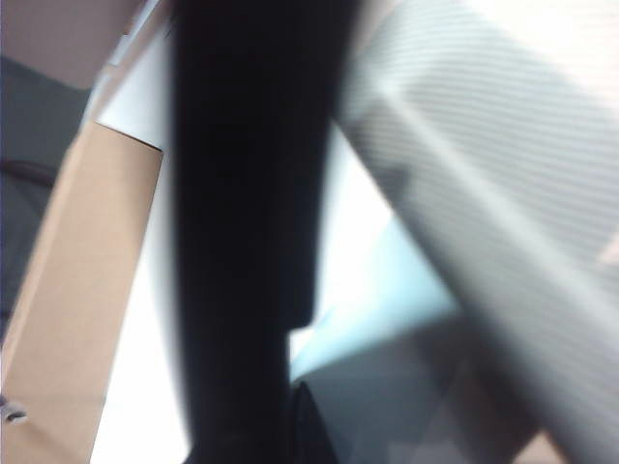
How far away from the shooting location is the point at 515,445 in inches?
3.71

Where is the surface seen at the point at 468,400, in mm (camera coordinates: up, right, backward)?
(-40, 36, -105)

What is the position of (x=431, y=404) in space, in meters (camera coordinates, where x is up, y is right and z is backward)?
(-0.044, 0.030, -0.112)

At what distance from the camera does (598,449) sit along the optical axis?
0.271ft

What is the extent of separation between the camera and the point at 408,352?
4.80 inches

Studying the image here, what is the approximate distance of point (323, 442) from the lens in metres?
0.079

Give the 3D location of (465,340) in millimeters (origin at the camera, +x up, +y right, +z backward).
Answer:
(-27, 37, -109)

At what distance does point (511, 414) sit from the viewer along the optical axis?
9.7 centimetres

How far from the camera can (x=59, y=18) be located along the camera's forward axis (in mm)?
721

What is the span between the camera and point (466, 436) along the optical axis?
103 millimetres

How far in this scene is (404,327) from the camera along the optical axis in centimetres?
12.5

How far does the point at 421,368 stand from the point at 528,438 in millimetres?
30

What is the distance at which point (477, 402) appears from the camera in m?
0.103
